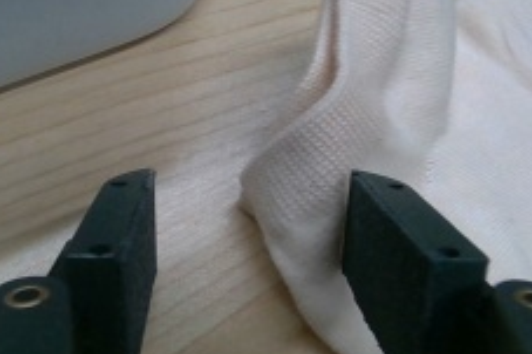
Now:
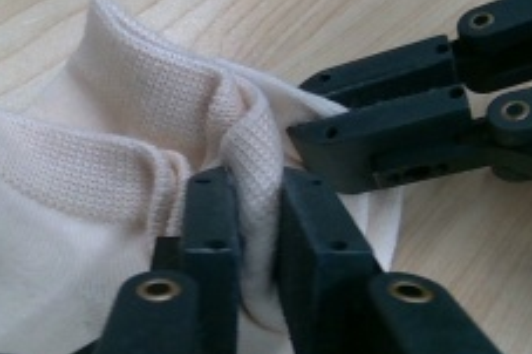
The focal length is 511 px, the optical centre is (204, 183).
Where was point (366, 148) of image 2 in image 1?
moved
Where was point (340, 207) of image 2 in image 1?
on the gripper
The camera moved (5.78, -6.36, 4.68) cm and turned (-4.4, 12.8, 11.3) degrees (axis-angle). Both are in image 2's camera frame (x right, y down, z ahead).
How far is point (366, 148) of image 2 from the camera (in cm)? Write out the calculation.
Same point in image 1: it moved, so can't triangulate
Estimated depth: about 10.5 cm
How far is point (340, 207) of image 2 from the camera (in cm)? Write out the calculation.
Same point in image 1: it moves with the camera, so can't triangulate
Estimated depth: about 8.1 cm
